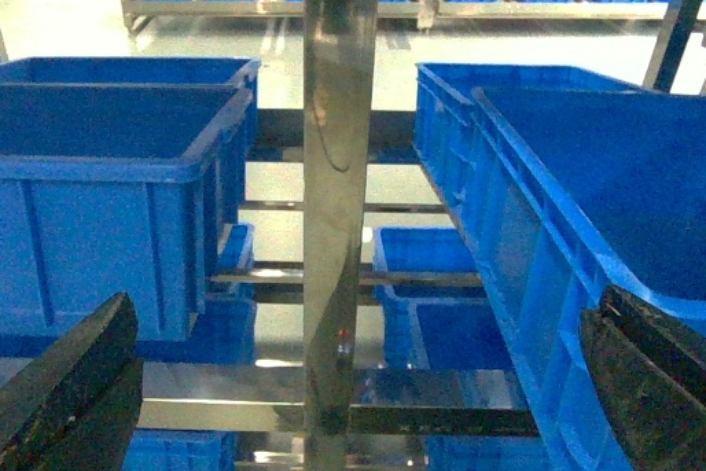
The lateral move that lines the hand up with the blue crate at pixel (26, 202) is 0.24m left.
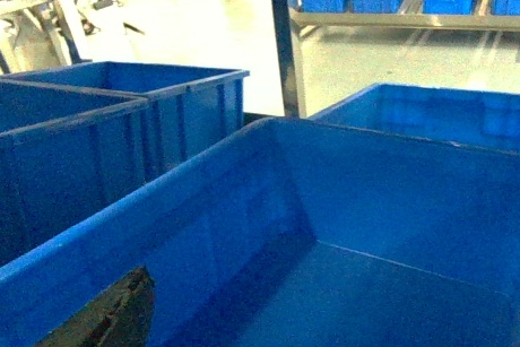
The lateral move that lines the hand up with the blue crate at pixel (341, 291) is 0.03m right.
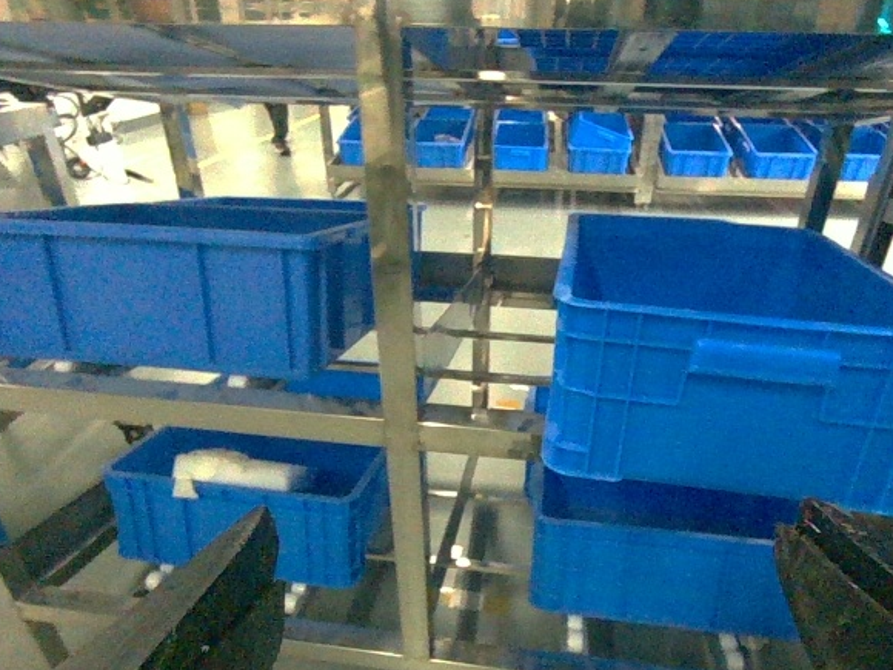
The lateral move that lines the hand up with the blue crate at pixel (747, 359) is 0.19m right.
